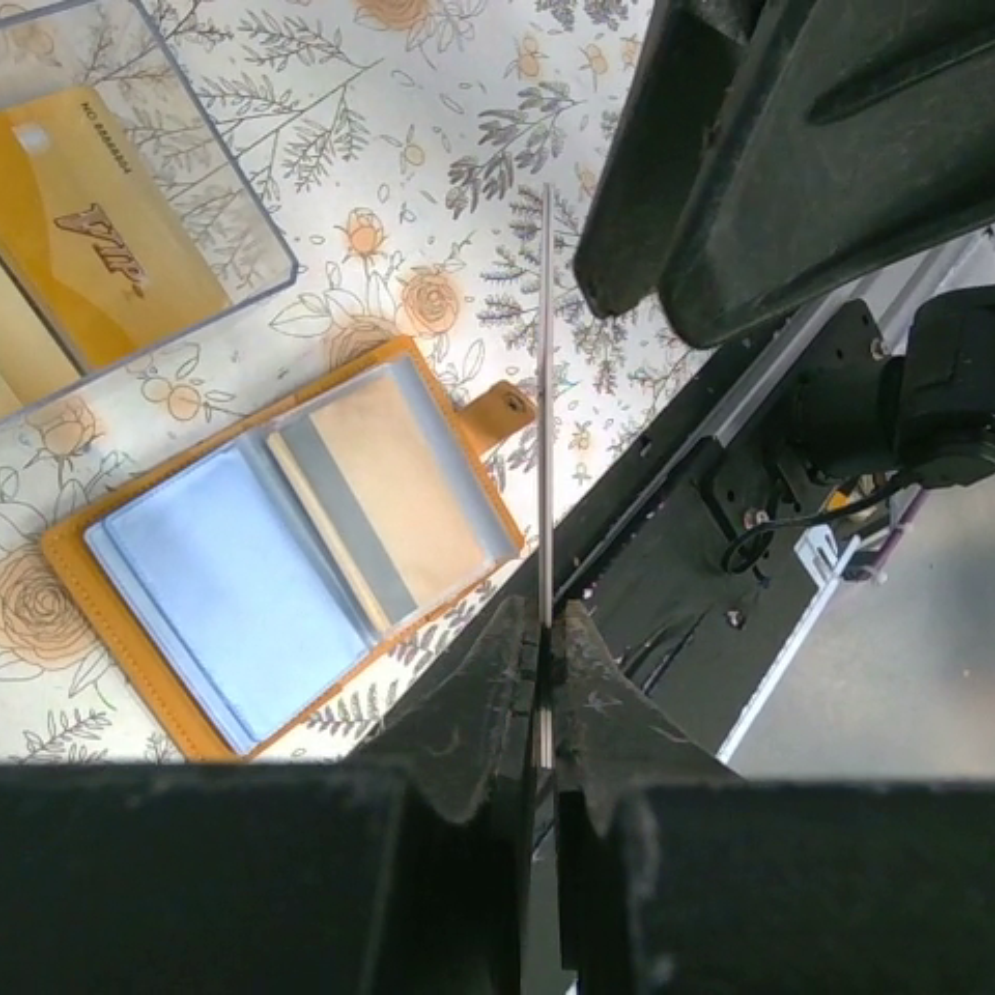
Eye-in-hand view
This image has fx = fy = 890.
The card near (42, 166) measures 5.6 cm across.
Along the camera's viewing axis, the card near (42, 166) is 28.3 cm out.
